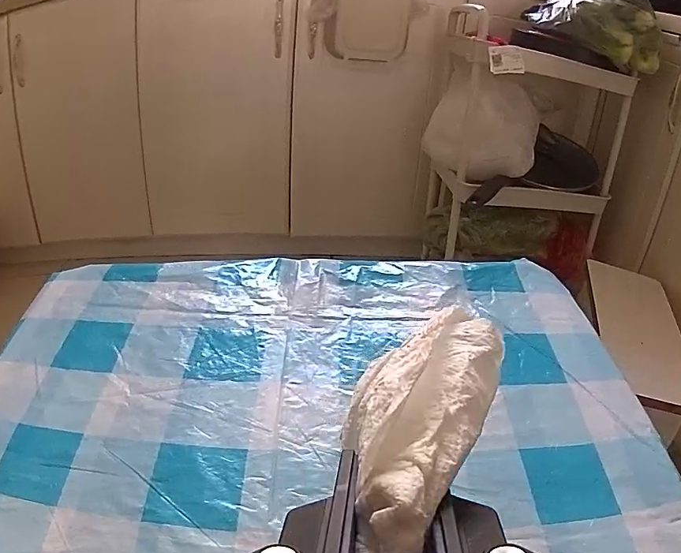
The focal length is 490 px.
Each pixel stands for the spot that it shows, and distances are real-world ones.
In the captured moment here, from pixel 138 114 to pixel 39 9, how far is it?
41.2 cm

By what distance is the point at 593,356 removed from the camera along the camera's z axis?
34.6cm

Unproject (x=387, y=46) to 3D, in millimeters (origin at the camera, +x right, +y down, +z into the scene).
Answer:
(84, -467, 902)

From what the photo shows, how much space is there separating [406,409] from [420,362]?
0.049 ft

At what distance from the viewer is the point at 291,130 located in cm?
110.2

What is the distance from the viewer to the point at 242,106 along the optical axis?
1.070m

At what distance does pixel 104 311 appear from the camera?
378 mm

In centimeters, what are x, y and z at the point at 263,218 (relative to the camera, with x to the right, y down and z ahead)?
(-19.7, -15.0, 122.5)

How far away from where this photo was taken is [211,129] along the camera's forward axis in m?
1.095

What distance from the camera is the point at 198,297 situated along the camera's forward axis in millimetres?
399

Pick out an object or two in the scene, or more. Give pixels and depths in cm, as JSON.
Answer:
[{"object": "whole table", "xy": [91, 383], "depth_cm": 30.9}, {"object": "crumpled white tissue", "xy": [427, 415], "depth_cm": 10.0}]

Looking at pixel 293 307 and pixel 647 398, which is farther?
pixel 647 398

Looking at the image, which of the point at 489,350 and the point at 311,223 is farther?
the point at 311,223

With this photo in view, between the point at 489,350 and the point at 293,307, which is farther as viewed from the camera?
the point at 293,307

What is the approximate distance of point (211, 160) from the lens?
1138 mm

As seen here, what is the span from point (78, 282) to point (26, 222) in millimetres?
1027

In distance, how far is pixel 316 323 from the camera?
0.375 meters

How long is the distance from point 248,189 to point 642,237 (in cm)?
91.9
